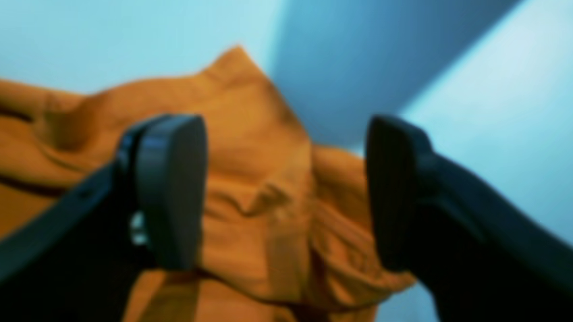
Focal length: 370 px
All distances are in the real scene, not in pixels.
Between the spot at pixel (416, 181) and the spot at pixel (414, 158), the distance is 0.2 in.
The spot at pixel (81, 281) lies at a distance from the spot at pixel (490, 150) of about 7.0 in.
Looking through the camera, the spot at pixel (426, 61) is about 7.4 in away.
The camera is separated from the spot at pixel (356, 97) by 7.7 in.
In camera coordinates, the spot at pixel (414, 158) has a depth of 3.1 in.
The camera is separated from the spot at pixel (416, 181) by 3.0 in.
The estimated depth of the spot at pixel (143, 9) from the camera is 8.9 in.
